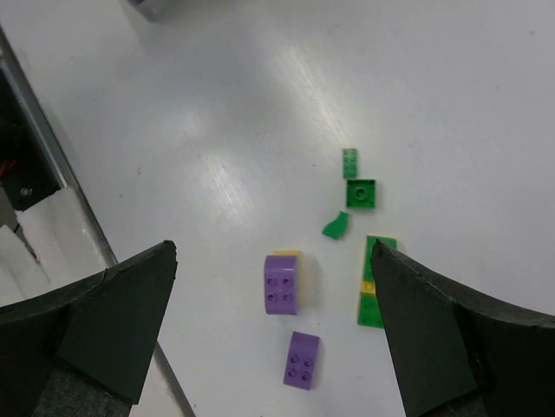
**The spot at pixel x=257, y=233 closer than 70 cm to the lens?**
Yes

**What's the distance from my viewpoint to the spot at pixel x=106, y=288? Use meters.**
0.09 m

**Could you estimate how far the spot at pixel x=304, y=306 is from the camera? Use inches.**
16 in

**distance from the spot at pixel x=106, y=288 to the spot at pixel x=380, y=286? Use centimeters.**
10 cm

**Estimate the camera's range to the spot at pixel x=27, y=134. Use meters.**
0.45 m

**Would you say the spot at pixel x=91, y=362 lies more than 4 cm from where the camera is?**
Yes

